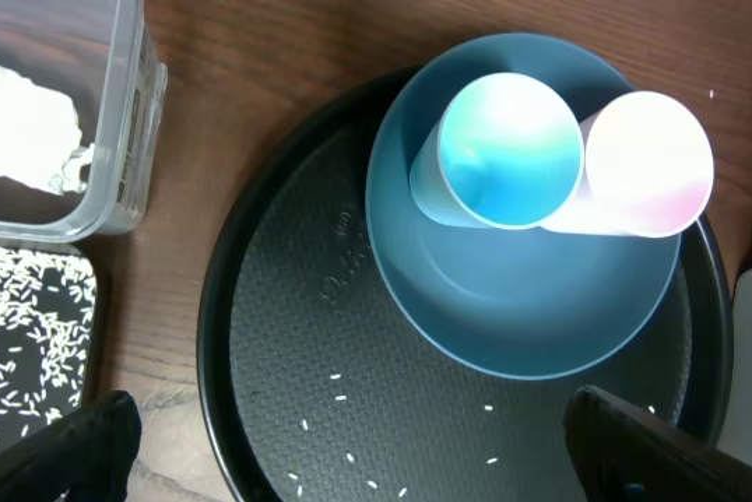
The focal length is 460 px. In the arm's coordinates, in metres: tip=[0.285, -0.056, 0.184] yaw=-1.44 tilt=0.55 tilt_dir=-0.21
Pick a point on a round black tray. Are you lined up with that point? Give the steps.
Round black tray: at (302, 322)
Spot straight below the gripper: (290, 326)
Gap right in the image ≈ 0.007 m
Gap up in the image ≈ 0.003 m
Image right, in the arm's axes = (cos(yaw), sin(yaw)) = (cos(-1.44), sin(-1.44)) = (0.130, -0.991)
Image up, in the arm's axes = (-sin(yaw), cos(yaw)) = (0.991, 0.130)
Move = gap right × image right + gap up × image up = 0.007 × (0.130, -0.991) + 0.003 × (0.991, 0.130) = (0.004, -0.007) m
Target = tip + move = (0.285, -0.056) + (0.004, -0.007) = (0.289, -0.063) m
Distance to move = √(0.004² + (-0.007)²) = 0.008 m
Lined up (within 0.02 m)? 0.008 < 0.02, so yes
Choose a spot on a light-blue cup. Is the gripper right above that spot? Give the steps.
Light-blue cup: at (498, 162)
Spot straight below the gripper: (290, 326)
Gap right in the image ≈ 0.119 m
Gap up in the image ≈ 0.099 m
Image right, in the arm's axes = (cos(yaw), sin(yaw)) = (cos(-1.44), sin(-1.44)) = (0.130, -0.991)
Image up, in the arm's axes = (-sin(yaw), cos(yaw)) = (0.991, 0.130)
Move = gap right × image right + gap up × image up = 0.119 × (0.130, -0.991) + 0.099 × (0.991, 0.130) = (0.114, -0.105) m
Target = tip + move = (0.285, -0.056) + (0.114, -0.105) = (0.399, -0.161) m
Distance to move = √(0.114² + (-0.105)²) = 0.155 m
Lined up (within 0.02 m)? 0.155 ≥ 0.02, so no
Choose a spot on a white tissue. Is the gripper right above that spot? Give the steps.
White tissue: at (13, 132)
Spot straight below the gripper: (290, 326)
Gap right in the image ≈ -0.147 m
Gap up in the image ≈ 0.104 m
Image right, in the arm's axes = (cos(yaw), sin(yaw)) = (cos(-1.44), sin(-1.44)) = (0.130, -0.991)
Image up, in the arm's axes = (-sin(yaw), cos(yaw)) = (0.991, 0.130)
Move = gap right × image right + gap up × image up = -0.147 × (0.130, -0.991) + 0.104 × (0.991, 0.130) = (0.084, 0.159) m
Target = tip + move = (0.285, -0.056) + (0.084, 0.159) = (0.369, 0.103) m
Distance to move = √(0.084² + 0.159²) = 0.180 m
Lined up (within 0.02 m)? 0.180 ≥ 0.02, so no
